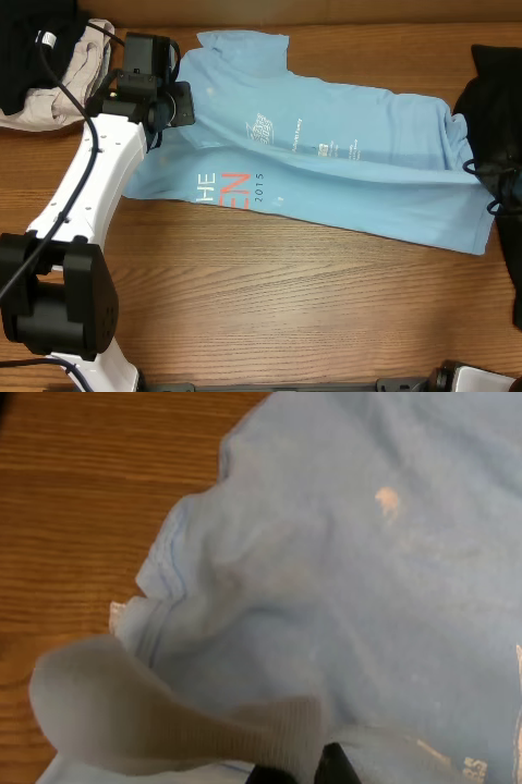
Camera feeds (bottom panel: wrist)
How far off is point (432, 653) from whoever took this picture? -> About 23.8 cm.
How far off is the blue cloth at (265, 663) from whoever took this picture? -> About 23.9 cm.
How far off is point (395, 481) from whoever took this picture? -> About 25.6 cm.
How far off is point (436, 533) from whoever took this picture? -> About 25.0 cm.
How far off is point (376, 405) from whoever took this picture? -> About 26.5 cm.
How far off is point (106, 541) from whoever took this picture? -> About 25.3 cm.
